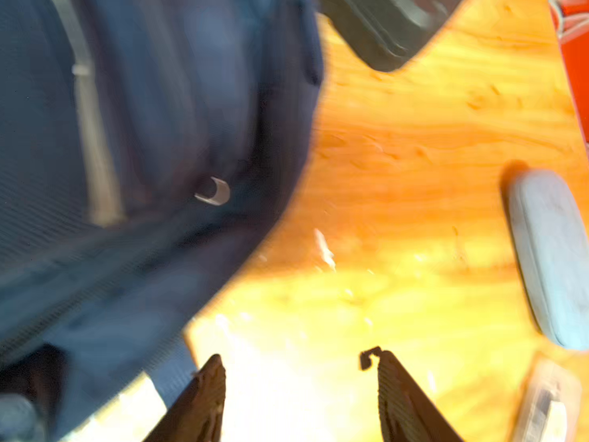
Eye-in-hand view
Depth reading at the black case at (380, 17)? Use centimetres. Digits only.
20.0
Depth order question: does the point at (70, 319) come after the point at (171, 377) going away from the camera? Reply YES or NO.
NO
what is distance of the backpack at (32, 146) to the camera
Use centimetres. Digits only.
10.8
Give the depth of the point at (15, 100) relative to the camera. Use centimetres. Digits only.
10.6
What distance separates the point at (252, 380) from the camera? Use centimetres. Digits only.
19.3
